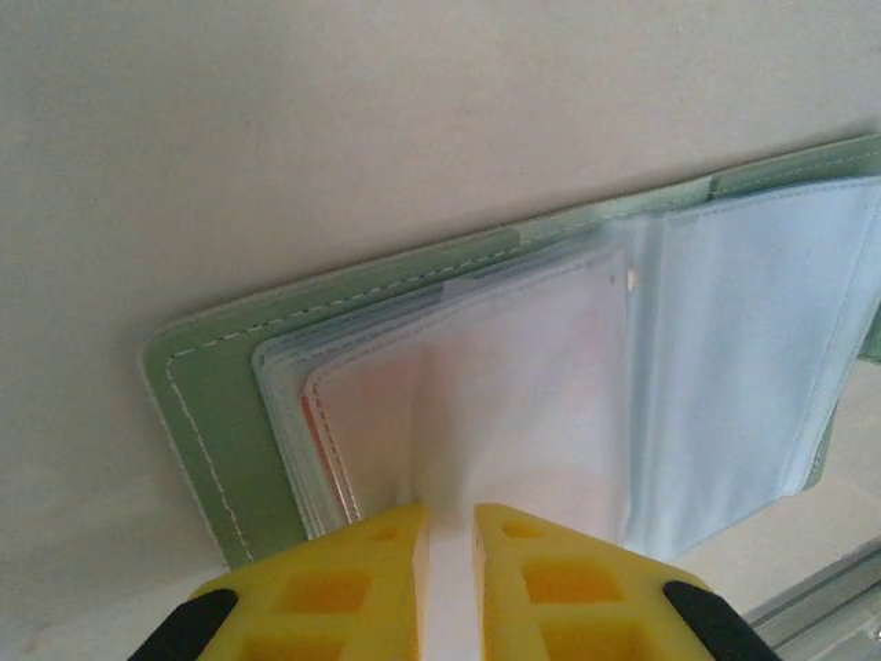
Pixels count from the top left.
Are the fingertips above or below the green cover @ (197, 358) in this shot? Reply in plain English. In the shot, the fingertips are below the green cover @ (197, 358).
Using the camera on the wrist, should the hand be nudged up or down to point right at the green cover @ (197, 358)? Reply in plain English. In image space, the end effector points at the green cover after moving up.
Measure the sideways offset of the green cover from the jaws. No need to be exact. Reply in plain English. Taken left-right from the claw, the green cover is located 36mm left.
